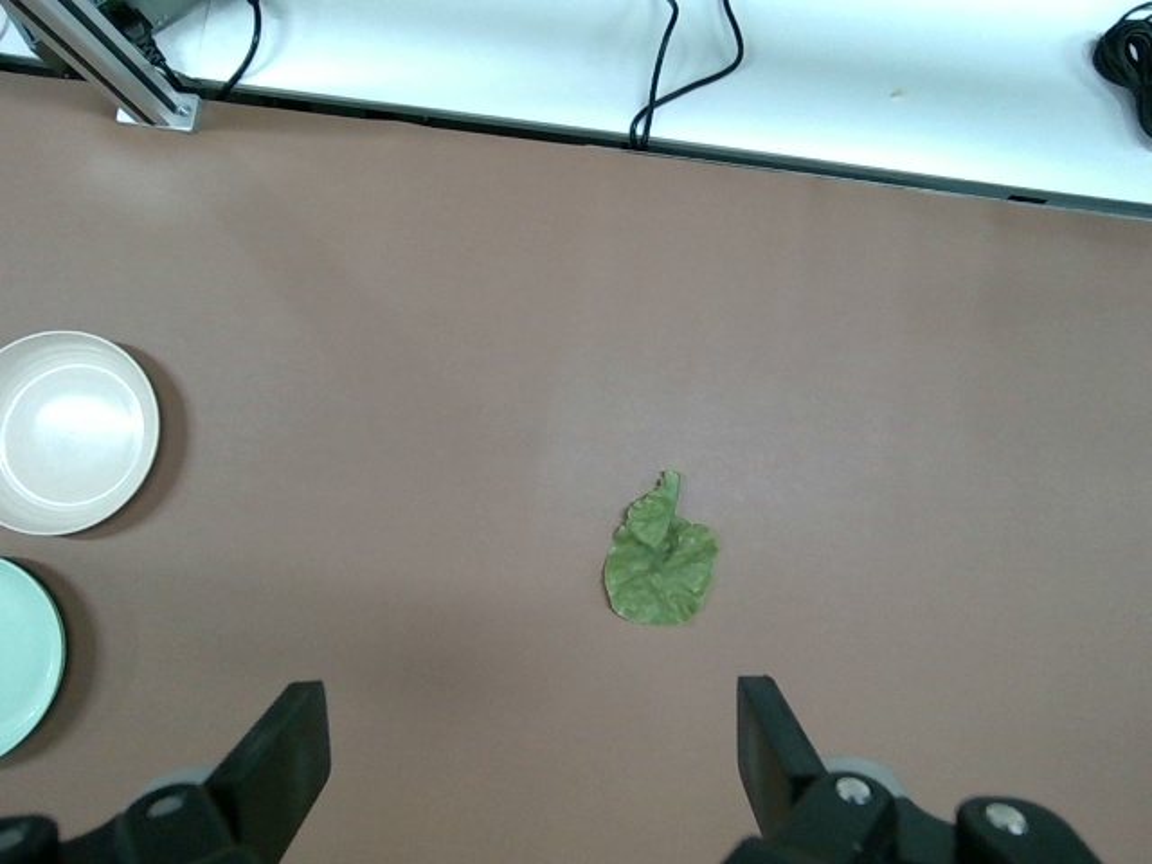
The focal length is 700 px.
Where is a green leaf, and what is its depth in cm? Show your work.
Location: (661, 557)
Edges: (614, 534), (714, 565)
Size in pixels = sqrt((714 - 614)^2 + (565 - 534)^2) = 105 px
Actual size: about 9.9 cm
Distance = focal length * actual size / size in pixels = 700 * 9.9 / 105 = 66.0 cm
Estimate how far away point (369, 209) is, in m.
0.702
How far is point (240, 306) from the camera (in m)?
0.692
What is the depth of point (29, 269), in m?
0.695
